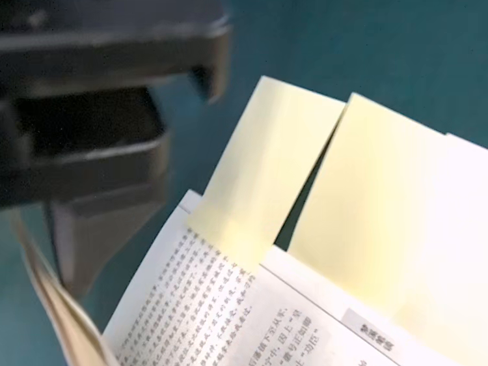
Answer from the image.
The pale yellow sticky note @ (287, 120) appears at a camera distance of 0.202 m.
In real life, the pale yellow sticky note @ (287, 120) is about 0.080 m long.
